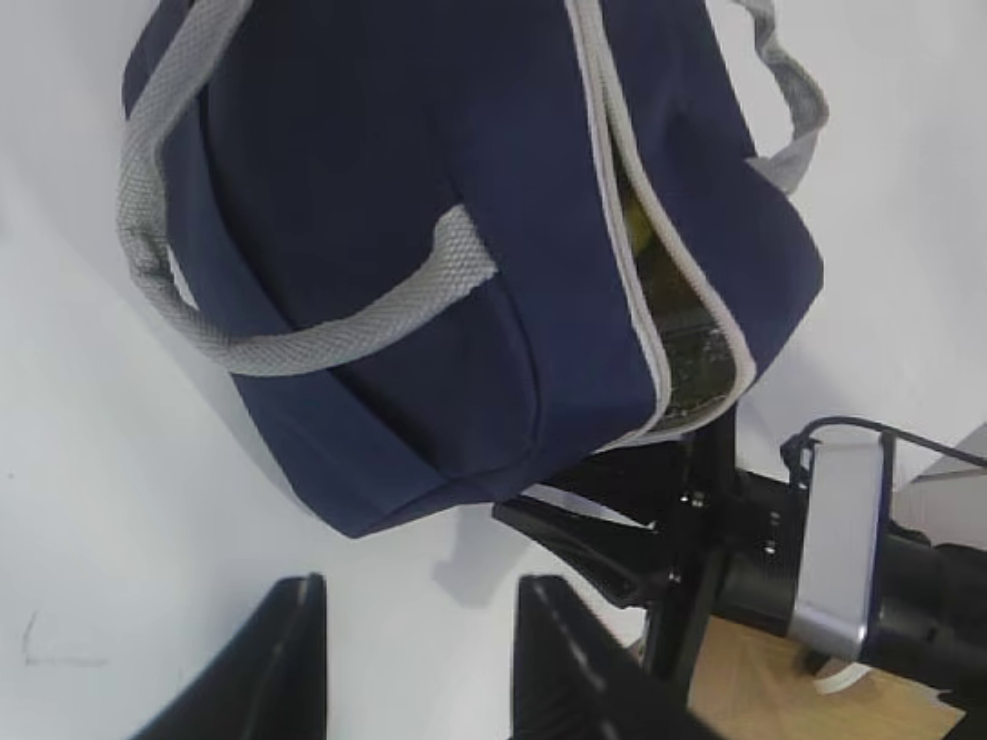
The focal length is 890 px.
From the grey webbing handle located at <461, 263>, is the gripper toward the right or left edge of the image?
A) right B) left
B

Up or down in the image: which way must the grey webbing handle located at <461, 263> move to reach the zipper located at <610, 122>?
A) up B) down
A

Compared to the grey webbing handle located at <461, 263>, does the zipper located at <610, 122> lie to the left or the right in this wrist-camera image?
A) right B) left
A

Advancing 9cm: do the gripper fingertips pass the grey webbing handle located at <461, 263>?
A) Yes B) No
B

